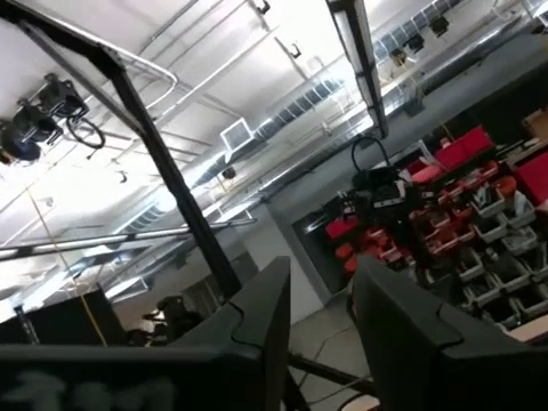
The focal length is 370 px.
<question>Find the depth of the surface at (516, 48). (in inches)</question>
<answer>171.7 in</answer>
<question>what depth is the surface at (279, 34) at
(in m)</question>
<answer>3.112 m</answer>
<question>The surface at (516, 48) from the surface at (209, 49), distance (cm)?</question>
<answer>381.2 cm</answer>
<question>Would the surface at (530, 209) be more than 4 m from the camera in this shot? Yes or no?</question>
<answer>No</answer>
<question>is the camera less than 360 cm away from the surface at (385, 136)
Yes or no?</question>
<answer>No</answer>
